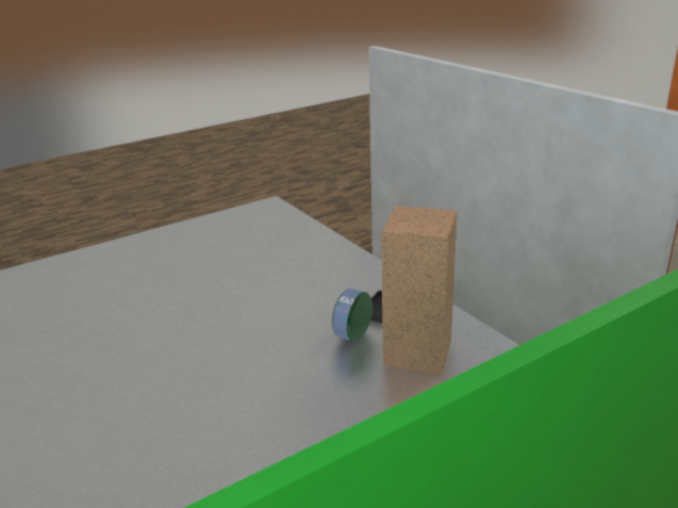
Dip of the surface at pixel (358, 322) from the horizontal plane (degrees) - 90 degrees
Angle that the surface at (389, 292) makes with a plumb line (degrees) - 0 degrees
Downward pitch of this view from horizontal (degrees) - 27 degrees
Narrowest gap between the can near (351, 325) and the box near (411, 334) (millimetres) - 43 mm
